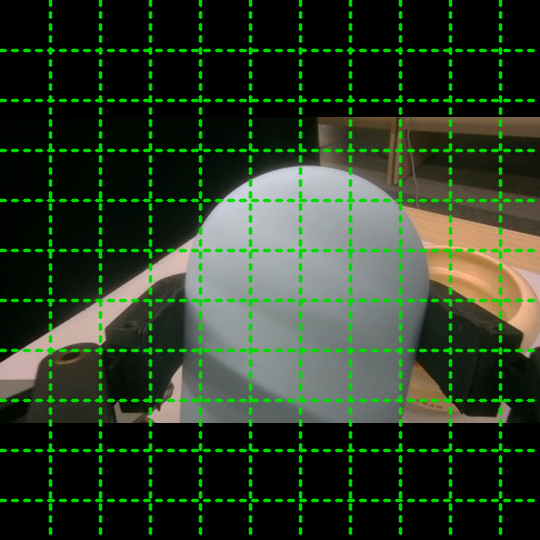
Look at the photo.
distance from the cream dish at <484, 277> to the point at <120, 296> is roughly 43.9 cm
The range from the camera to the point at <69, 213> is 82.4 cm.
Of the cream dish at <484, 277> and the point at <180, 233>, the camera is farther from the point at <180, 233>.
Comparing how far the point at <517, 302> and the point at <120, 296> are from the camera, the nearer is the point at <517, 302>.
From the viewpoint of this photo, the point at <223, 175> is 126.8 cm away.
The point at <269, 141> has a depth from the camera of 137.9 cm.
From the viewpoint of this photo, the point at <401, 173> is 174.8 cm away.
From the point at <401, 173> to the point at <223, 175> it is 116.8 cm.
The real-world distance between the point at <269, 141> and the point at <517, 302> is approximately 138.3 cm.
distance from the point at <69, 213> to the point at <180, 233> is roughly 41.8 cm
